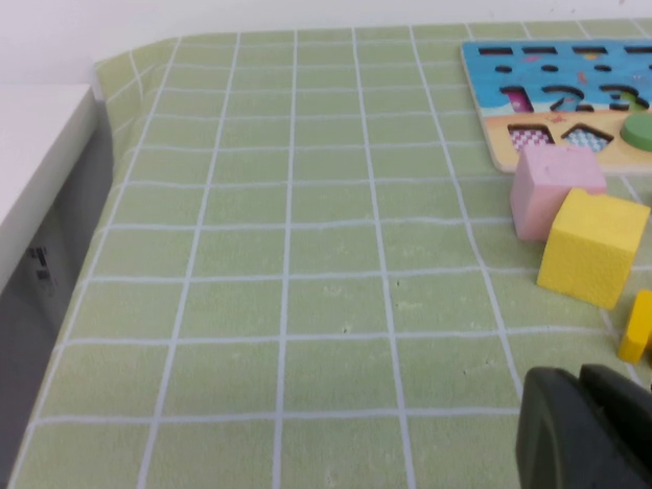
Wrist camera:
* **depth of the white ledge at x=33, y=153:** 48.1cm.
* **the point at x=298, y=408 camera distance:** 24.8cm.
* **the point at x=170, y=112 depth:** 44.6cm.
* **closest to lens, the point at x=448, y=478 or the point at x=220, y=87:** The point at x=448, y=478.
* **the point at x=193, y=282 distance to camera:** 30.7cm.
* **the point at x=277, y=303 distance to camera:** 29.5cm.
